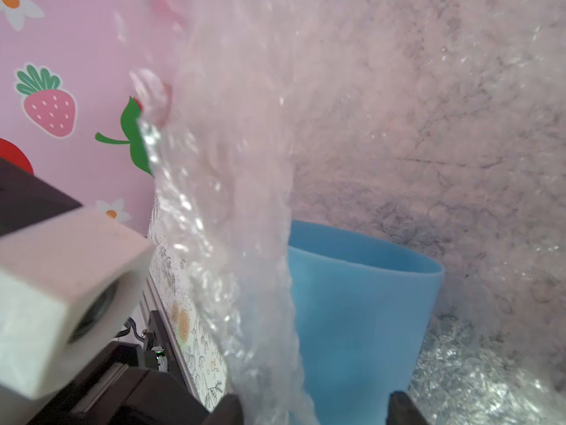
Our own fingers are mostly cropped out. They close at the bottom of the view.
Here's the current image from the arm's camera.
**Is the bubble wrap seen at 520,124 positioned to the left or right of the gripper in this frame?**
right

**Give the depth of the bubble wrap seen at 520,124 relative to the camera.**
~12.3 centimeters

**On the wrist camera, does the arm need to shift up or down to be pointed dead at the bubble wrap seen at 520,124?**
up

